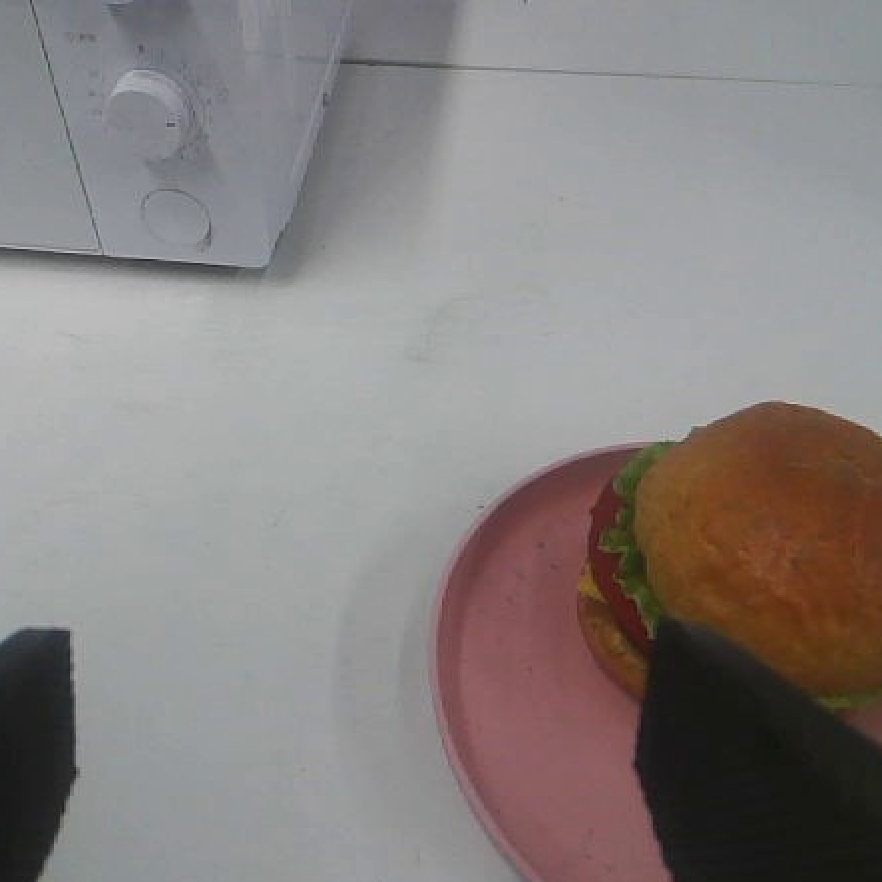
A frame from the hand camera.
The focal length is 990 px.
- Should the TCP slide left or right to align with the microwave seen at [128, 128]?
- left
- How much distance separates the camera from the pink plate seen at [536, 721]? Give it in millimetres.
- about 375 millimetres
- Determine if the tall golden-bun burger seen at [779, 528] is positioned left of the end effector. (yes/no)
- no
- How far is the round button seen at [178, 218] from the end effector fingertips? Give it in millimetres.
- about 426 millimetres
- Robot, how far up or down in your own frame do you need to shift to line up with the microwave seen at [128, 128]? Give it in millimetres.
- up 42 millimetres
- how far to strafe and how far to raise or lower to aim at the pink plate seen at [536, 721]
Give it in millimetres.
- right 72 millimetres; down 161 millimetres
